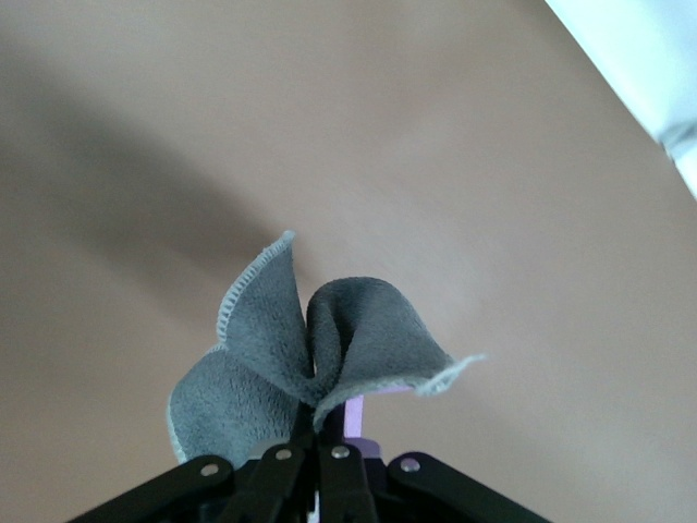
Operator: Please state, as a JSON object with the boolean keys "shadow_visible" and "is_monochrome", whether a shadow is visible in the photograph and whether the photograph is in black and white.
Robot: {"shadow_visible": true, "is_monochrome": false}
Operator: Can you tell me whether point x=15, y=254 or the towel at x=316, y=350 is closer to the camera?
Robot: the towel at x=316, y=350
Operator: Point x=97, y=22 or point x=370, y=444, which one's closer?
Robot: point x=370, y=444
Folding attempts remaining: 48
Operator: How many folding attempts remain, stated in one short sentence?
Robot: There are 48 folding attempts remaining.
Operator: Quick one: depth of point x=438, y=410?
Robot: 50.6 cm
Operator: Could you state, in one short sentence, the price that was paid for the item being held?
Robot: The price of the held item cannot be determined from the photograph.
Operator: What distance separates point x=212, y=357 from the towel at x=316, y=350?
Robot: 4.2 cm
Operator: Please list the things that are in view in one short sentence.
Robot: In view are a grey cloth with pale stitched edging, a black gripper with a purple part, a plain beige surface and a bright, pale object in the upper right corner.
